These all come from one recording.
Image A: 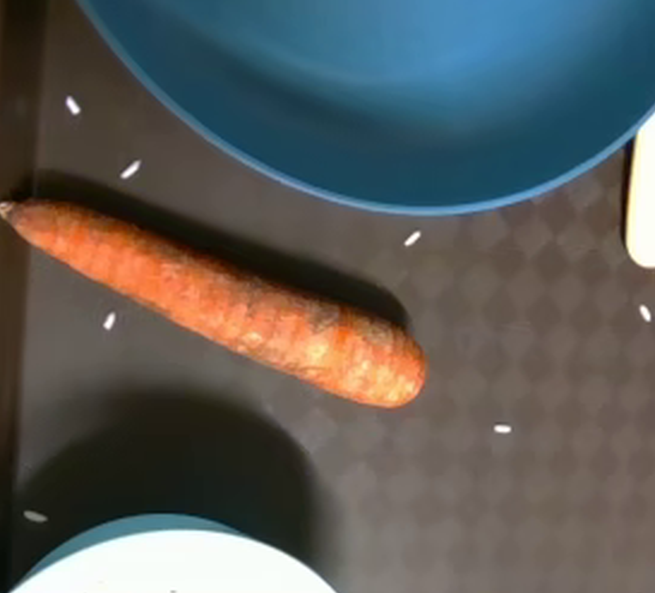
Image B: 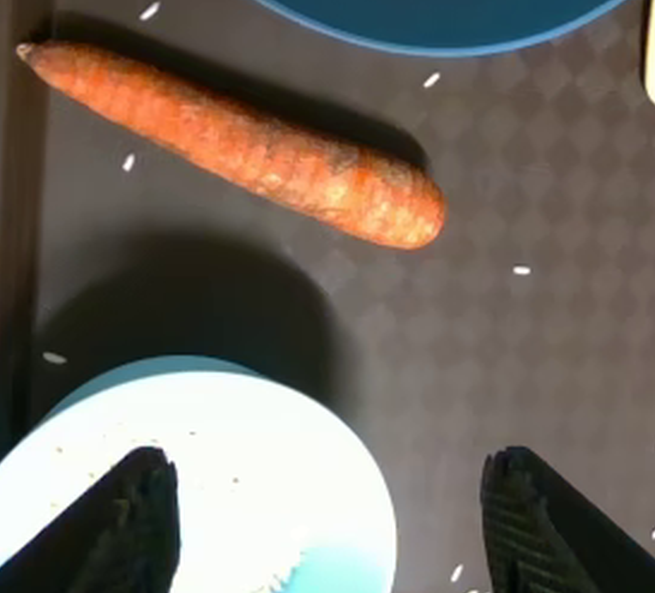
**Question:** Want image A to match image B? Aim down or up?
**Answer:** down

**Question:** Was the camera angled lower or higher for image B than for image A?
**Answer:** lower

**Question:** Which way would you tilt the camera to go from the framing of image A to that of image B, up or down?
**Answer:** down

